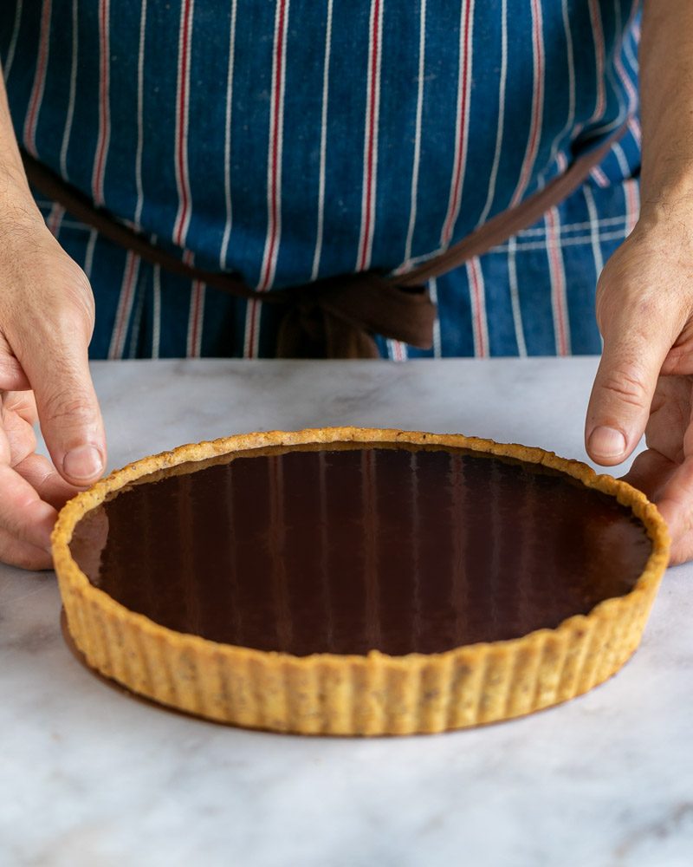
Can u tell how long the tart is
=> 9.3 inches.
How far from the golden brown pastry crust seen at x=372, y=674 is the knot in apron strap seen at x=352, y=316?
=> 15.8 inches.
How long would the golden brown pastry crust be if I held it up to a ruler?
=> 8.4 inches.
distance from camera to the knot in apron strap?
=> 38.5 inches.
